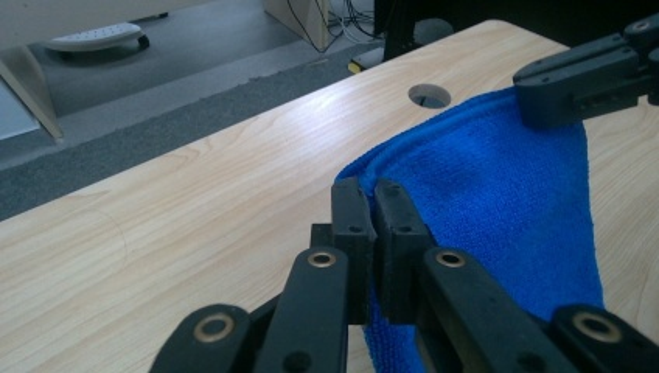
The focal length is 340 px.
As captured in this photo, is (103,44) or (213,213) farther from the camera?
(103,44)

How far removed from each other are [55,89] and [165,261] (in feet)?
5.170

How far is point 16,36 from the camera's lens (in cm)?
98.2

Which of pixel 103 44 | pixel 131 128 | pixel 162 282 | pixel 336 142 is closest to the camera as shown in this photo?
pixel 162 282

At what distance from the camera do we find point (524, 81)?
146 millimetres

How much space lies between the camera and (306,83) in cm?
143.9

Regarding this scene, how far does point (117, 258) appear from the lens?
0.249 metres

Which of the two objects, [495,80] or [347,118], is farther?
[495,80]

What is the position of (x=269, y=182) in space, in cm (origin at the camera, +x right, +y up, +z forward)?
(-5.4, 0.3, 30.0)

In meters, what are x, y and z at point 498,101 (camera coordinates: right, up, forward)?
(0.076, 0.038, 0.152)

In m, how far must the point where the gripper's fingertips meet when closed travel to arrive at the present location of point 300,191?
0.183

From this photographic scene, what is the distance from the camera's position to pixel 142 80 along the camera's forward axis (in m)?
1.423

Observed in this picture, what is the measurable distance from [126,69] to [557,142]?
1.734 m

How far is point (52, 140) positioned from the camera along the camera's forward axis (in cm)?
116.7

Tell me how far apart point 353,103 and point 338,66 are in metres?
1.251

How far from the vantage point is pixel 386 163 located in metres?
0.120

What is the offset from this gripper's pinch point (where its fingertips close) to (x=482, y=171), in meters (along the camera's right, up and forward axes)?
(0.053, 0.014, 0.025)

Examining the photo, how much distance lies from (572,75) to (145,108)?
1.447m

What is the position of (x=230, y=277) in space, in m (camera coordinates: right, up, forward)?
(-0.071, -0.065, 0.241)

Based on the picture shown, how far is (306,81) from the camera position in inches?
56.89

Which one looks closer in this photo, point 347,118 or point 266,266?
point 266,266

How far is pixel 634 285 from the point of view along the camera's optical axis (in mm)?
241

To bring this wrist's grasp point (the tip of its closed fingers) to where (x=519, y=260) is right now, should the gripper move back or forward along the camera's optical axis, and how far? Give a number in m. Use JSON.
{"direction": "forward", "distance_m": 0.029}

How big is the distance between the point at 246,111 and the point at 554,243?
4.132 ft

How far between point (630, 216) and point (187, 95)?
1416 millimetres

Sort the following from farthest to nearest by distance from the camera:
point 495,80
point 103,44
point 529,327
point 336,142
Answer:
point 103,44, point 495,80, point 336,142, point 529,327

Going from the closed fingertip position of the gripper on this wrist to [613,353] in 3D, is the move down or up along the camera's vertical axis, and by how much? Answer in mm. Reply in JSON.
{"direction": "down", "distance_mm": 16}
